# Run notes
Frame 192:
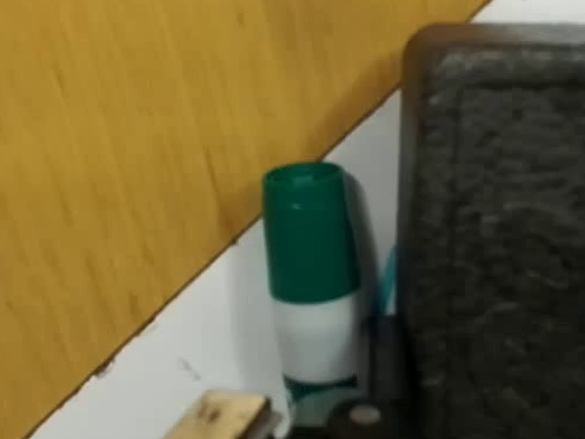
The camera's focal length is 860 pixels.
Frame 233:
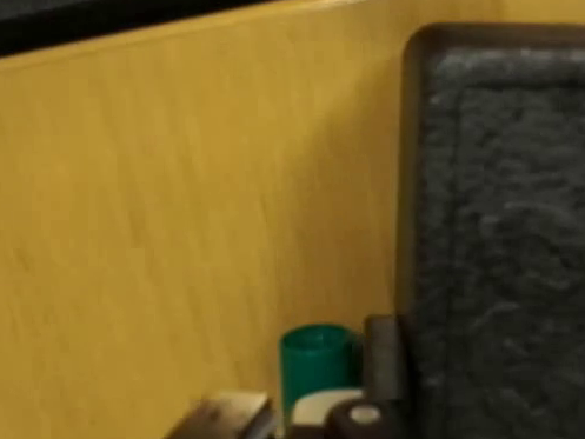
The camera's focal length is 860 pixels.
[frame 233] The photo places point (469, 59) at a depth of 13.3 centimetres.
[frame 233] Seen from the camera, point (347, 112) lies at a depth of 18.1 centimetres.
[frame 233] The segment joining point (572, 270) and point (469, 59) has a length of 3.9 centimetres.
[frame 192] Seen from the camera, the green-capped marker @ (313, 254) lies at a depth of 16.7 centimetres.
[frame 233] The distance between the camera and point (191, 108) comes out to 18.8 centimetres.
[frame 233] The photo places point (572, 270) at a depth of 14.0 centimetres.
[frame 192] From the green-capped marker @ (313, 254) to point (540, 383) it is 4.9 centimetres.
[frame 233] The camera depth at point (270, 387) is 20.2 centimetres.
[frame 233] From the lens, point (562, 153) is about 13.5 centimetres away.
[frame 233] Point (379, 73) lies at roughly 17.7 centimetres from the camera.
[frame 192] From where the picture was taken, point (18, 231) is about 19.0 centimetres away.
